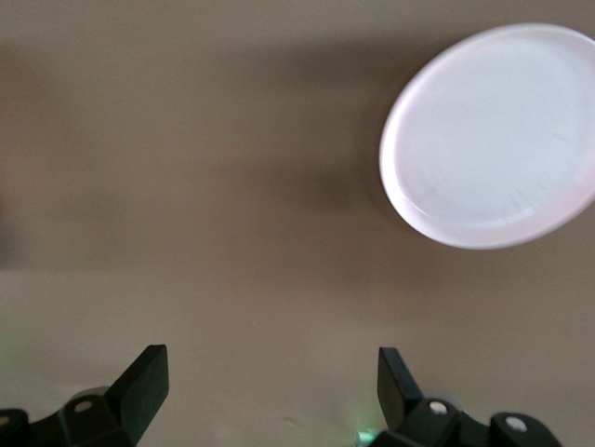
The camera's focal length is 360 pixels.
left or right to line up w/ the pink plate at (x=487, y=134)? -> Right
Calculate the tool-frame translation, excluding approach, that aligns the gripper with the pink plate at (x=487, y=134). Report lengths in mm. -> 170 millimeters to the right, 119 millimeters up
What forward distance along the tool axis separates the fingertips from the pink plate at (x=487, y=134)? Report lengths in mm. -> 149 millimeters
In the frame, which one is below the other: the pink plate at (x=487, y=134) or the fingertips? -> The fingertips
